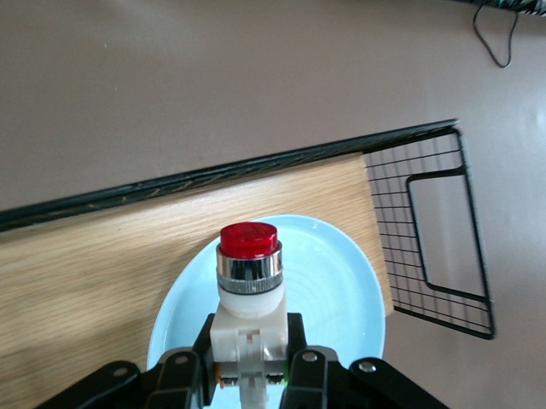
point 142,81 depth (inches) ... 14
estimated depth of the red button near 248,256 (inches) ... 5
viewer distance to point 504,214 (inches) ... 26
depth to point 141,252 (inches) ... 8
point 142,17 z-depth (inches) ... 14
